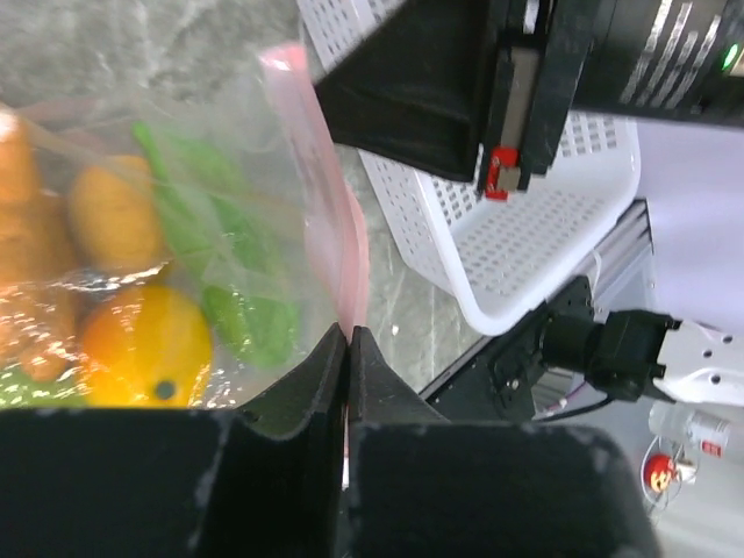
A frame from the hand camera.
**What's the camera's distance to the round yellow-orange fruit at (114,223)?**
Roughly 24.8 cm.

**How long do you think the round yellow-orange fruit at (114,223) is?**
6.4 cm or so.

